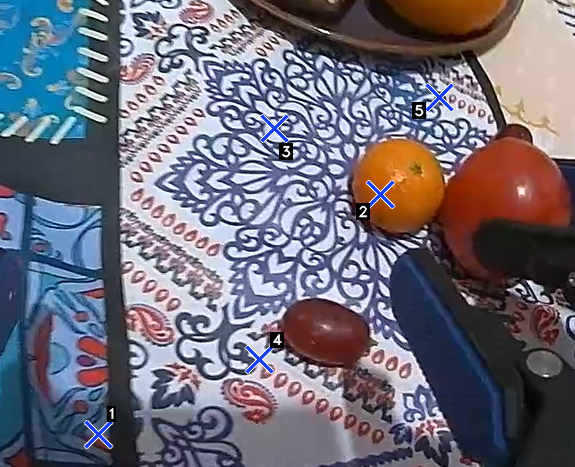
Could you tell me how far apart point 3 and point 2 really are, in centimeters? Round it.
Looks like 5 centimetres.
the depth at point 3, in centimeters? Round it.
Somewhere near 20 centimetres.
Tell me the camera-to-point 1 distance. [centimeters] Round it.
It's about 14 centimetres away.
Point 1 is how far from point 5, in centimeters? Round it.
That's roughly 19 centimetres.
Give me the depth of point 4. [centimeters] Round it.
17 centimetres from the camera.
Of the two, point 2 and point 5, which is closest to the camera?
Point 2 is nearer the lens.
